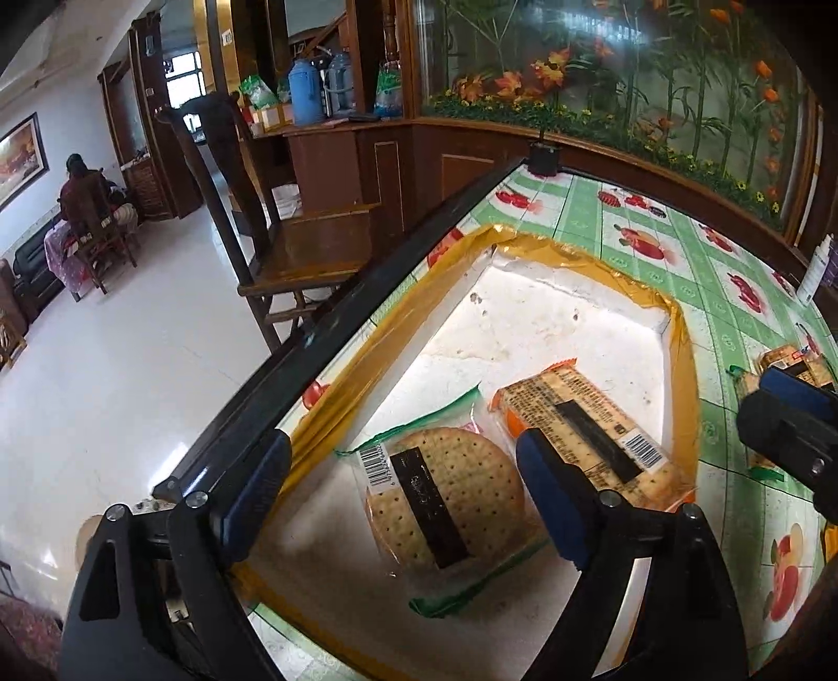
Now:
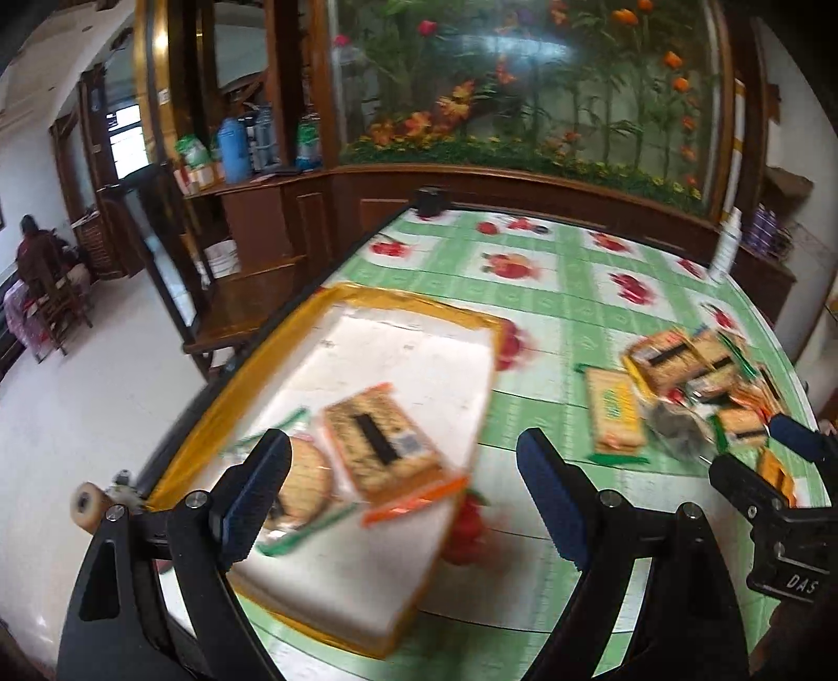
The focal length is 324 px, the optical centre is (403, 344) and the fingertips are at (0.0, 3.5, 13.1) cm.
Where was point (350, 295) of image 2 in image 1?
[506, 240]
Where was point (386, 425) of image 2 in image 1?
[604, 421]
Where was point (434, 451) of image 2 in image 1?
[672, 461]
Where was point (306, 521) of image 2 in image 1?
[491, 564]
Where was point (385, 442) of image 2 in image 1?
[615, 447]
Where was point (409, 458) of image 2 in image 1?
[651, 471]
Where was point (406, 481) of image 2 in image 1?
[655, 505]
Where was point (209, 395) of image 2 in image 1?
[316, 353]
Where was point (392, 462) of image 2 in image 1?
[633, 477]
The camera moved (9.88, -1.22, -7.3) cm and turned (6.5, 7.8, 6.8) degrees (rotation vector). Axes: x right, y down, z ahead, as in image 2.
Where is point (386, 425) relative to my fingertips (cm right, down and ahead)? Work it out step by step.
In image 1: (604, 421)
Lens distortion: too large to triangulate
Estimated depth: about 22.0 cm
Right of the camera = (x - centre x) * depth / focal length = (386 - 403) * 22.0 / 324 = -1.2 cm
Down from the camera = (y - centre y) * depth / focal length = (425 - 344) * 22.0 / 324 = 5.5 cm
From the fingertips = (right, down, depth) - fingertips = (-1.2, 5.5, 22.0) - (0.0, 3.5, 13.1) = (-1.2, 2.0, 8.9) cm
Between the fingers? no
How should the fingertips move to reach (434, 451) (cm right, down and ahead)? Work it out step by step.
In image 1: (672, 461)
Lens distortion: too large to triangulate
Estimated depth: about 19.0 cm
Right of the camera: about 1.9 cm
Down from the camera: about 6.6 cm
From the fingertips = (right, down, depth) - fingertips = (1.9, 6.6, 19.0) - (0.0, 3.5, 13.1) = (1.9, 3.1, 5.9) cm
Between the fingers? no
